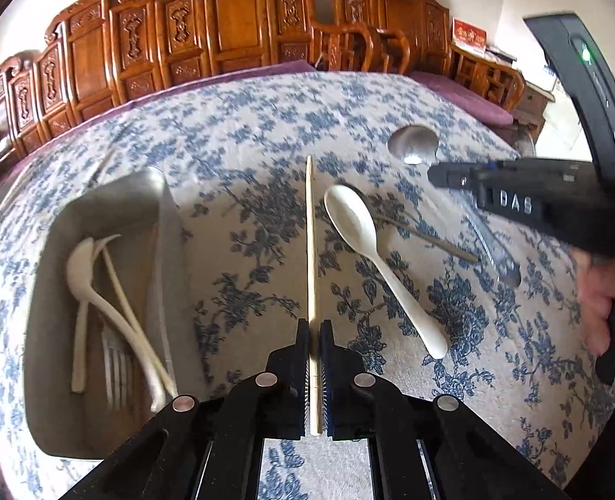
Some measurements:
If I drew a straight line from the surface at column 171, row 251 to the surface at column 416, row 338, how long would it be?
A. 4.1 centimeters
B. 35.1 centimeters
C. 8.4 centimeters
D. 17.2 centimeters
D
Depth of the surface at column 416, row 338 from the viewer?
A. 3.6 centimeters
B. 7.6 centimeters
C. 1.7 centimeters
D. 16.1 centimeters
D
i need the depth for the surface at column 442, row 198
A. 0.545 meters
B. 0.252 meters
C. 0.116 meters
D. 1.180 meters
B
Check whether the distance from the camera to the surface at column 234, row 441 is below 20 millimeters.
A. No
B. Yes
A
